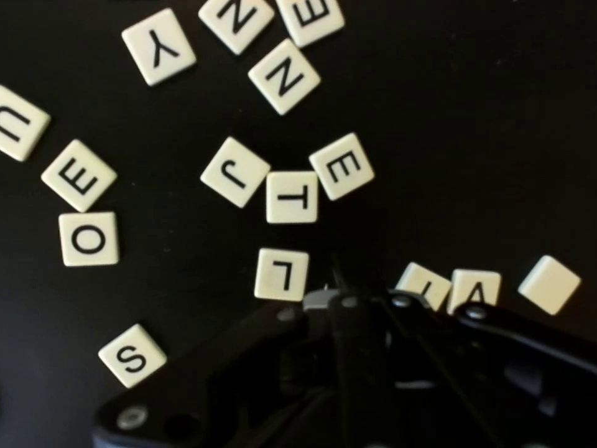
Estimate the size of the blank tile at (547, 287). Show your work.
Physical span ≈ 1.9 cm
Edges: (535, 304), (564, 265)
Apparent span = √((564 − 535)² + (304 − 265)²) = 49 px
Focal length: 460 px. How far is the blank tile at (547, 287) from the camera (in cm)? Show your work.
Distance = focal length × physical span / apparent span = 460 × 1.9 / 49 = 17.8 cm
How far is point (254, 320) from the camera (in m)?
0.118
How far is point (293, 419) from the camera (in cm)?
8.7
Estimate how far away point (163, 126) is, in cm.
15.9
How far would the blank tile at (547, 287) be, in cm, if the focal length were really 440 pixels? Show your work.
Distance = focal length × physical span / apparent span = 440 × 1.9 / 49 = 17.1 cm
